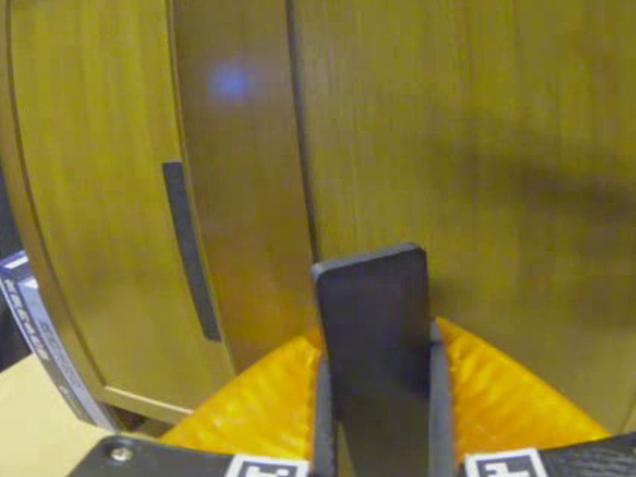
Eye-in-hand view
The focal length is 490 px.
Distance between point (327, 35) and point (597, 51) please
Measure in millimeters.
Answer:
It's about 102 mm.
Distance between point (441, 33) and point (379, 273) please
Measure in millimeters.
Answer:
It's about 82 mm.
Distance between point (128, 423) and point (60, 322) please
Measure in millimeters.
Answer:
It's about 199 mm.
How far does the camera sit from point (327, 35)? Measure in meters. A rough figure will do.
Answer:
The camera is 0.12 m from point (327, 35).
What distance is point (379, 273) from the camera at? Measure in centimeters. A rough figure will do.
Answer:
Point (379, 273) sits about 11 cm away.
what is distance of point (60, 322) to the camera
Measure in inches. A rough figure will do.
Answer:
About 14 in from the camera.
